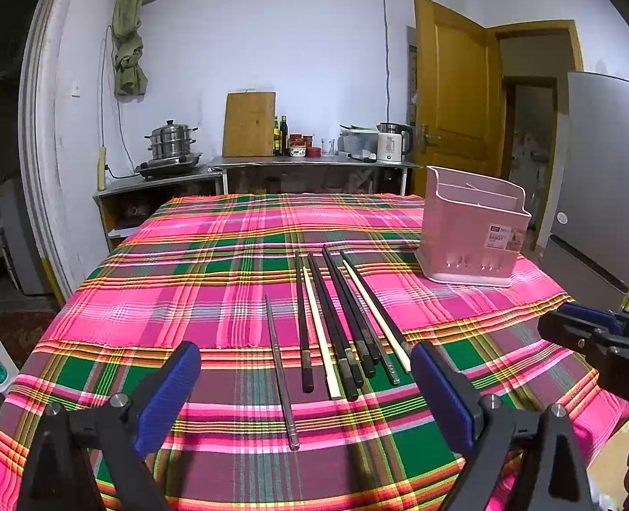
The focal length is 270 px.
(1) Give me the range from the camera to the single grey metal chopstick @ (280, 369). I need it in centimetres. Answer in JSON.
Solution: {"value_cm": 20.2}
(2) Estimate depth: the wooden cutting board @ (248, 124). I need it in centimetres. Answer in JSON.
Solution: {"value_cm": 151.0}
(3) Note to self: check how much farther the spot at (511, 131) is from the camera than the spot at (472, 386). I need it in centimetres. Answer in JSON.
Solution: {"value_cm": 240.0}
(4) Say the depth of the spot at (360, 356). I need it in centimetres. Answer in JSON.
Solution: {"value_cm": 21.5}
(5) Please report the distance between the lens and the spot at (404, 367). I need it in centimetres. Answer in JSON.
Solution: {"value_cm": 20.2}
